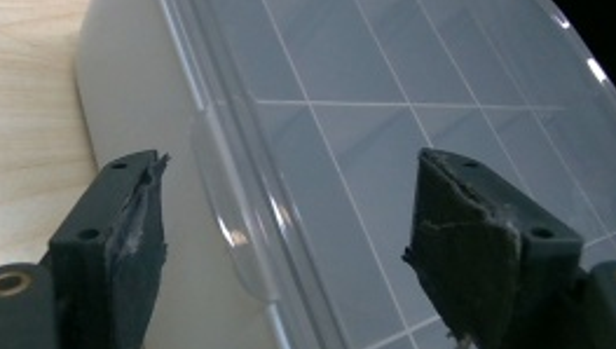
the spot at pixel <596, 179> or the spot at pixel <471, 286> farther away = The spot at pixel <596, 179>.
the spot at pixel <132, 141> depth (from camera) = 14.9 cm.
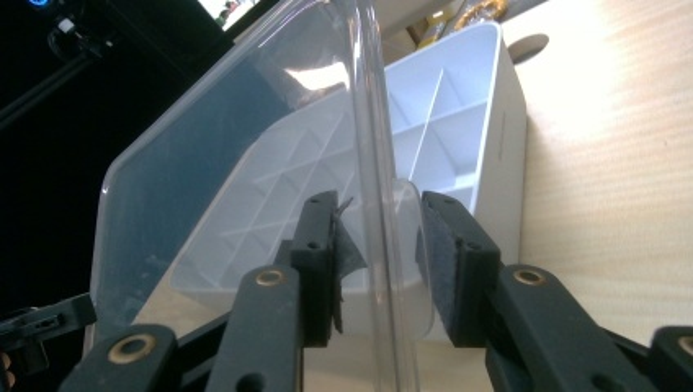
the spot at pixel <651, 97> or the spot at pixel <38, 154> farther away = The spot at pixel <38, 154>.
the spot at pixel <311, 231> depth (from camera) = 8.0 cm.
